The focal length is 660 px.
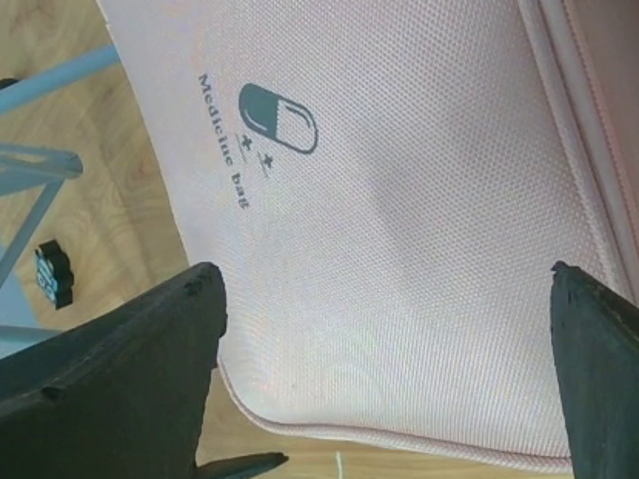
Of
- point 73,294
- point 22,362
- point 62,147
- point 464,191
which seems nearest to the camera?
point 22,362

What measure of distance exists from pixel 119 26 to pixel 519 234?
0.211 m

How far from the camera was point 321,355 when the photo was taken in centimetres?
26.0

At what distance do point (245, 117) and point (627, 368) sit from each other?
18.1 cm

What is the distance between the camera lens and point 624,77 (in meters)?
0.157

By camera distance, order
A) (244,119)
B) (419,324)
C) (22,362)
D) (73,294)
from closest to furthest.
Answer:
(22,362) → (419,324) → (244,119) → (73,294)

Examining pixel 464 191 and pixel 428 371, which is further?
pixel 428 371

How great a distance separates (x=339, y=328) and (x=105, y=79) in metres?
0.386

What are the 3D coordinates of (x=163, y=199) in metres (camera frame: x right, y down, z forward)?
(-0.120, -0.032, 0.540)

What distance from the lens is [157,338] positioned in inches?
4.58

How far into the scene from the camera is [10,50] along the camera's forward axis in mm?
681

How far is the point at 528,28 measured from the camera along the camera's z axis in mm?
153

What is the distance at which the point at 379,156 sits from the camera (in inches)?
7.84

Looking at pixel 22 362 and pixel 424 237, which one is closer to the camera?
pixel 22 362

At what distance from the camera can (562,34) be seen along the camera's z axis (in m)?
0.150

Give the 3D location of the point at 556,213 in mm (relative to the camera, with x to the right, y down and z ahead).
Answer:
(61, -7, 164)

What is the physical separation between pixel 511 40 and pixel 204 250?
18.1 cm

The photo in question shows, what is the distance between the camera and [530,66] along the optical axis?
156 mm

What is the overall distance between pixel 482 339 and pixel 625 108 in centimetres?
8.0

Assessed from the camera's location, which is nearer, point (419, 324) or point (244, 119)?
point (419, 324)

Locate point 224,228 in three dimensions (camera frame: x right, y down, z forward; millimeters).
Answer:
(-38, -5, 281)

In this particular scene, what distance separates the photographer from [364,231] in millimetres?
216

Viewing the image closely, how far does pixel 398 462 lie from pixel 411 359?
224 mm
